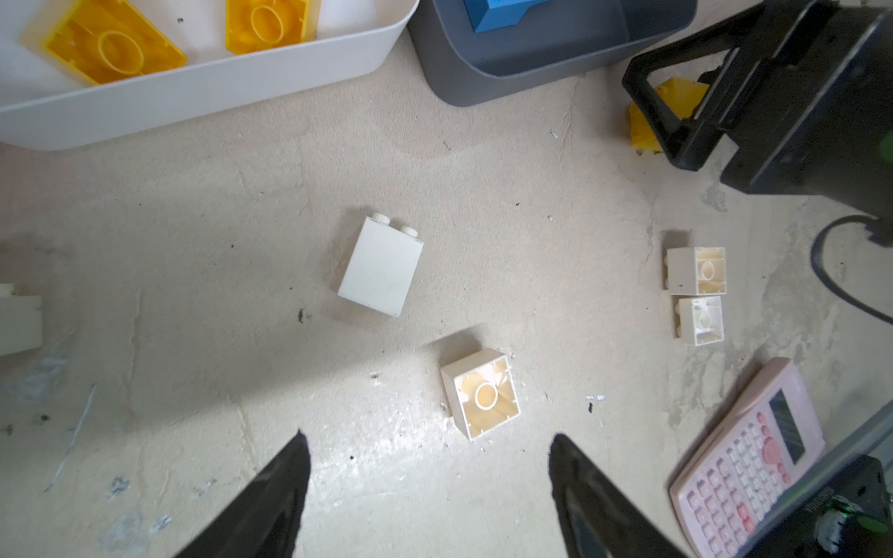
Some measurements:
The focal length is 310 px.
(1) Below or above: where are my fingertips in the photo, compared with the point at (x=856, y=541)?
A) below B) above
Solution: B
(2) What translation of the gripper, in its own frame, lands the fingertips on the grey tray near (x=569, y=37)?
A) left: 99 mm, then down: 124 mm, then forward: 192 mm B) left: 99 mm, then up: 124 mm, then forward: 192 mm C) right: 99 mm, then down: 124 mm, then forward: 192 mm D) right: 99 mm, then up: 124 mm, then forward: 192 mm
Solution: D
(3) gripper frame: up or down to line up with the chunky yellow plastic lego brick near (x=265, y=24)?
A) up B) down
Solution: A
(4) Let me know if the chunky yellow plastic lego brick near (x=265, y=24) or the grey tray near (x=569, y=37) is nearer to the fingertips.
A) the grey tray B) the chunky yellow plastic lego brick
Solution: B
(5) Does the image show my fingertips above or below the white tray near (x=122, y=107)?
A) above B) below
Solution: B
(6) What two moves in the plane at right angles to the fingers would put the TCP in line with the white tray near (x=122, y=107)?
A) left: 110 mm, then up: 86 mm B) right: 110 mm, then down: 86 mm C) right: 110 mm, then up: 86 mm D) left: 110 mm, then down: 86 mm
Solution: A
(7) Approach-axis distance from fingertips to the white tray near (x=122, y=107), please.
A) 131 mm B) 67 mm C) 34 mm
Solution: B
